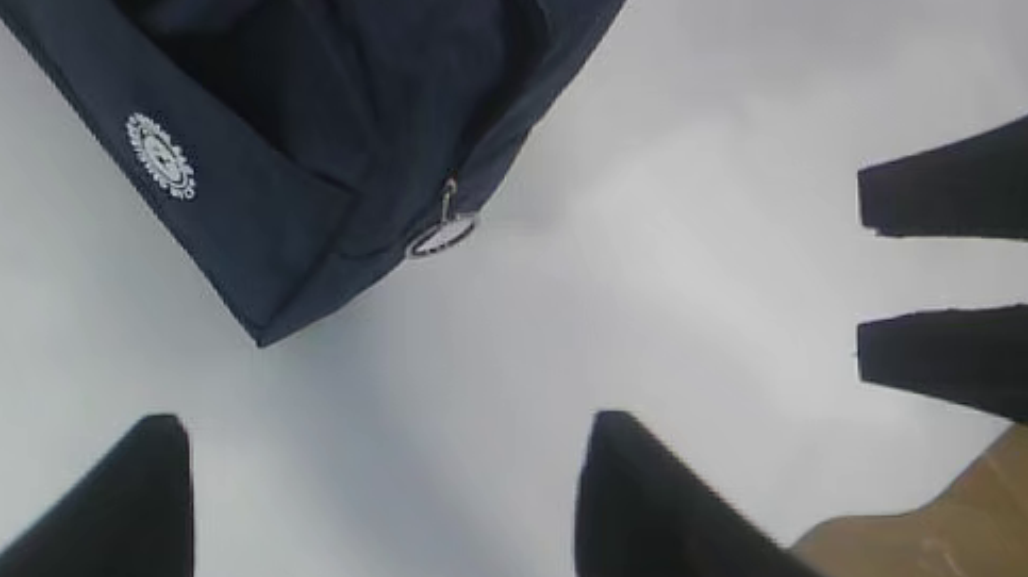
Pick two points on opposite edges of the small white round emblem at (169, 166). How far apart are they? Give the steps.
Actual size ≈ 3.1 cm
Edges: (130, 118), (193, 196)
Size in the image = √((193 − 130)² + (196 − 118)²) = 100 px
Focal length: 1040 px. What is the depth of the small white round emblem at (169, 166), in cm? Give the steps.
Depth = focal length × actual size / size in the image = 1040 × 3.1 / 100 = 32.2 cm
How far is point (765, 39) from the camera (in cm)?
51.4
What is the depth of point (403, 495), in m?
0.41
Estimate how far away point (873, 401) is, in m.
0.46
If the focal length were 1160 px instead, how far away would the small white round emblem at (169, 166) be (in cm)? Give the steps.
Depth = focal length × actual size / size in the image = 1160 × 3.1 / 100 = 36.0 cm
